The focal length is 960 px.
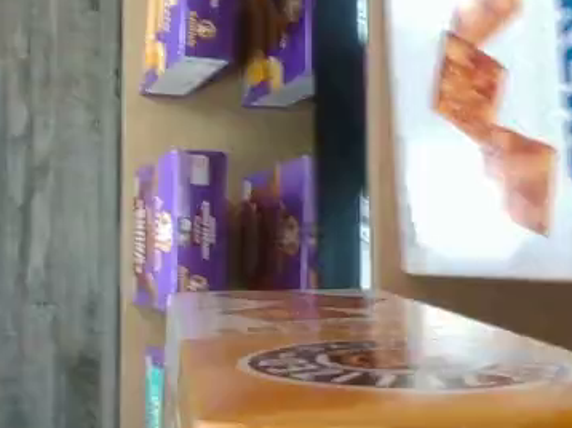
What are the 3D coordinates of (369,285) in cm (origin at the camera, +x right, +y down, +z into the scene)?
(3.2, 2.7, 37.6)

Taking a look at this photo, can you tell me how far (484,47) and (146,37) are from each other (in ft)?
2.365

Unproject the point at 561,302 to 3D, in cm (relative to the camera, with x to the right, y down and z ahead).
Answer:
(10.8, 3.5, 39.3)

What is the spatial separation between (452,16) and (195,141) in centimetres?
71.4

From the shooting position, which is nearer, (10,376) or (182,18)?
(182,18)

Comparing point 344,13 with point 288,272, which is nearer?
point 344,13

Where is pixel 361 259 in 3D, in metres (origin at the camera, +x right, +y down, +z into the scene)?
(0.030, 0.018, 0.388)

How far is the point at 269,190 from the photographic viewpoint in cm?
94.0

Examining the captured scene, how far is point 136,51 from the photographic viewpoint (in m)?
1.010

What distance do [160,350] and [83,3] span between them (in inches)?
15.95

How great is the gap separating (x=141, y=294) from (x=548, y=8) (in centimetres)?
71.1

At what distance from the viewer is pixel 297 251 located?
0.856 metres

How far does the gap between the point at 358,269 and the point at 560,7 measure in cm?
15.0

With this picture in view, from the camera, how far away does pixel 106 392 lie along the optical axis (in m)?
1.048

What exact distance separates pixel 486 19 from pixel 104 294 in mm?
807

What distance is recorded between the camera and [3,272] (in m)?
1.021

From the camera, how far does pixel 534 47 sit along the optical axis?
0.283 metres

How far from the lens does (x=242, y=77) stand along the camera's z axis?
104.1 centimetres

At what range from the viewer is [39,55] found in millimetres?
1047

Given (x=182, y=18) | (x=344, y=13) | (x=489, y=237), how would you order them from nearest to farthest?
(x=489, y=237)
(x=344, y=13)
(x=182, y=18)

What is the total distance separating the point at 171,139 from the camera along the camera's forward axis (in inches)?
39.99

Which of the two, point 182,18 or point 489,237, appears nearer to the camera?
point 489,237

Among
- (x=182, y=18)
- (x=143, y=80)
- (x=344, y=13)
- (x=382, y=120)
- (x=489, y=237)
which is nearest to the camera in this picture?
(x=489, y=237)
